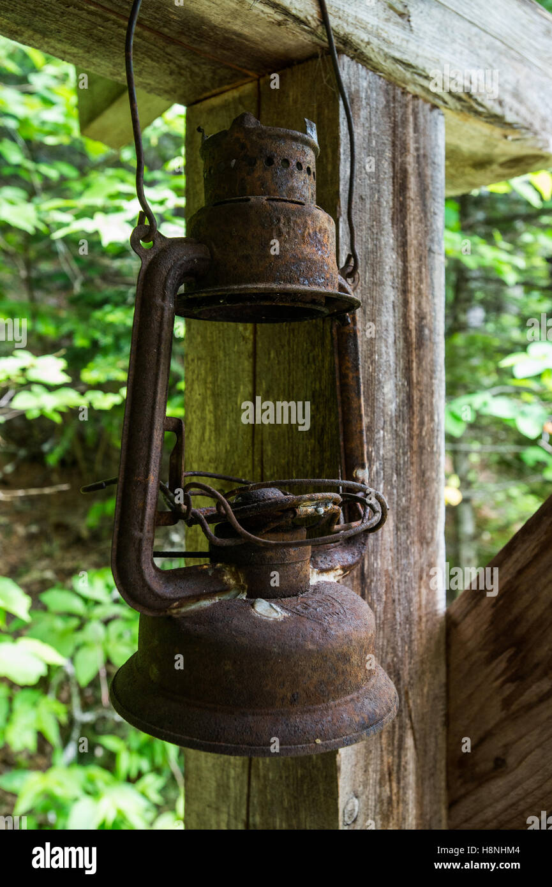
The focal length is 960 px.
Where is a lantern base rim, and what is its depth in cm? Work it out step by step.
Location: (231, 723)
Endpoints: (117, 712), (386, 723)
Size in pixels = sqrt((386 - 117)**2 + (723 - 712)**2) = 269 px
True size ~ 13.8 cm
Depth = focal length * true size / size in pixels = 960 * 13.8 / 269 = 49.2 cm
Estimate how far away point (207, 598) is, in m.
0.51
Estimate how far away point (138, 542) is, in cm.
47.8
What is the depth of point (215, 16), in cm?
59.3
